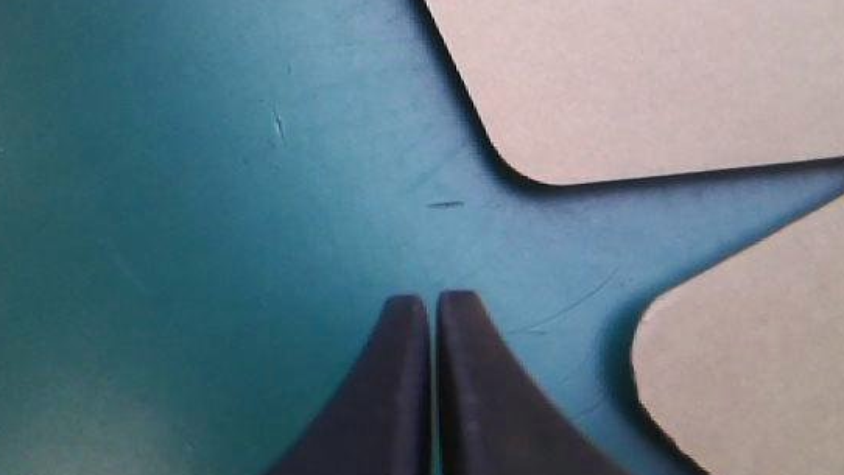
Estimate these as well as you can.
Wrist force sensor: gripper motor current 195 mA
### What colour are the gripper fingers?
The gripper fingers are dark, close to black.

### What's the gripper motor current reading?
195 mA

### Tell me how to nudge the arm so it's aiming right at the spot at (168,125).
About 72 millimetres to the left and 2 millimetres up.

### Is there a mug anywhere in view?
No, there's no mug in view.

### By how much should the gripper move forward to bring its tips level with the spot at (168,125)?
It's 102 millimetres.

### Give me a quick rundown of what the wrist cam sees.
The camera is looking at a teal surface with a few scratches and scuff marks. Two flat tan pieces with rounded corners come in from the right side, and the two gripper fingers show at the bottom, nearly together.

